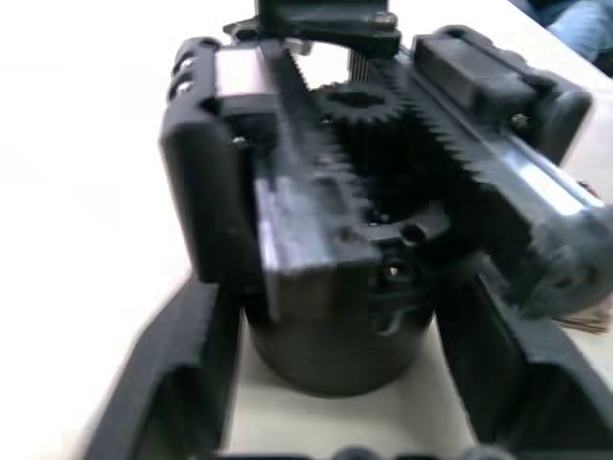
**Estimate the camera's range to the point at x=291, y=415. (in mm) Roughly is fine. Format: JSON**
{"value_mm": 82}

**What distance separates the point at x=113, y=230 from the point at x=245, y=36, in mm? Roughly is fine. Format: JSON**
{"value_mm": 78}

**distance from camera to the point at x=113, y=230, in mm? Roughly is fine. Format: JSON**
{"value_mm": 120}

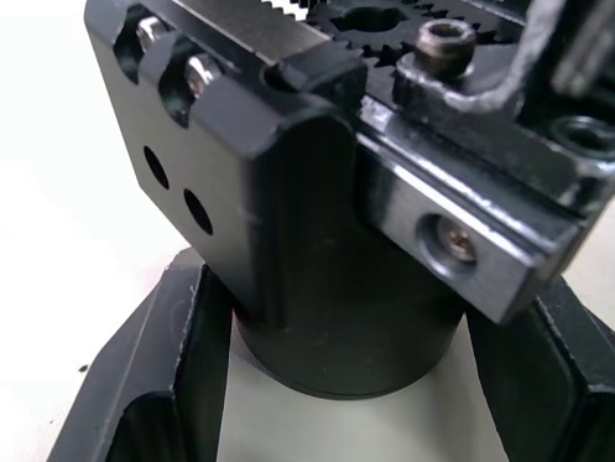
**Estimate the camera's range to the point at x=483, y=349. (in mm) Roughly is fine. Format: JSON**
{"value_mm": 80}

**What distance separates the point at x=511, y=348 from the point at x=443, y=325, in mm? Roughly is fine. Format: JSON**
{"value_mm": 12}

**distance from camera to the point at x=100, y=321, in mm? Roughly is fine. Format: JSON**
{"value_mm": 102}

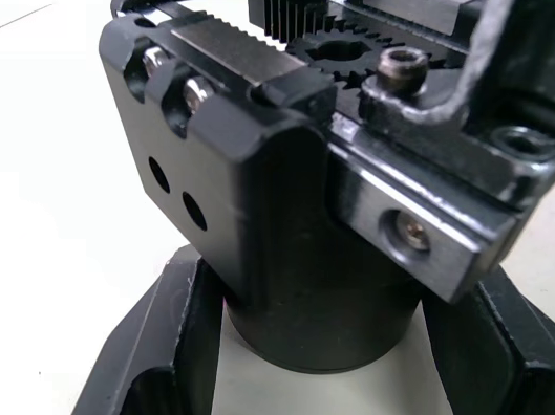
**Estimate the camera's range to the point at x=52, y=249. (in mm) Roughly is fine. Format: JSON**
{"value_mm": 113}

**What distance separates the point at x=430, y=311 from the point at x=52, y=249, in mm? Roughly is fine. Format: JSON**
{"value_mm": 97}

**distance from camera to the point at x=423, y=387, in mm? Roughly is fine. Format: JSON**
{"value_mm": 89}

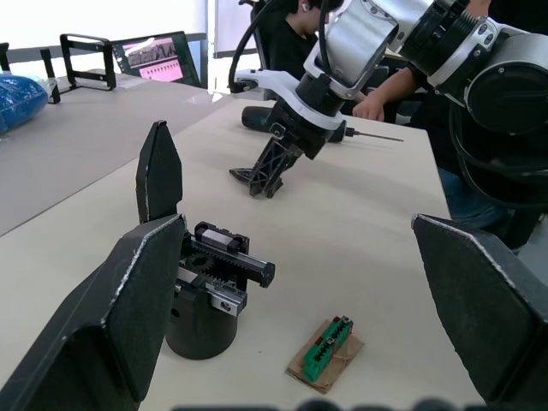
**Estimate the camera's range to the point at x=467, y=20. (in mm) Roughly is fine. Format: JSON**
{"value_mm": 270}

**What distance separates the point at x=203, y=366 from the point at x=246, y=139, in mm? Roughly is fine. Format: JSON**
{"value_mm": 386}

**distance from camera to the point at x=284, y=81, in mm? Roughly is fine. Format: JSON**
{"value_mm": 336}

